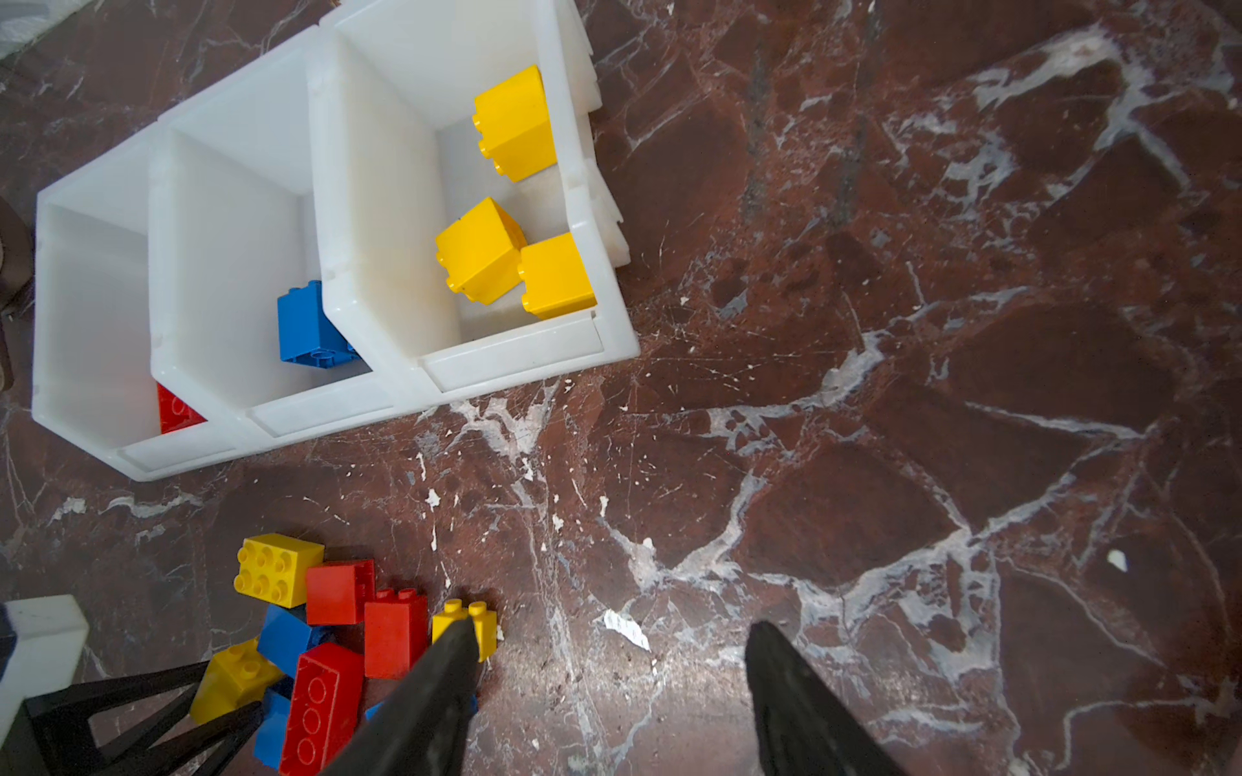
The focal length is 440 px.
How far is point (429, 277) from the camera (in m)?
0.245
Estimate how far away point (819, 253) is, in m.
0.212
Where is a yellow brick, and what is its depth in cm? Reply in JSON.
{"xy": [239, 674], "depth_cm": 26.3}
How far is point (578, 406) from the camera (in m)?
0.243
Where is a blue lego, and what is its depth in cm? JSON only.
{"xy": [286, 637], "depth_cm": 27.1}
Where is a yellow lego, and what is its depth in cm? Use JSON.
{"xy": [273, 559], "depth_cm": 27.5}
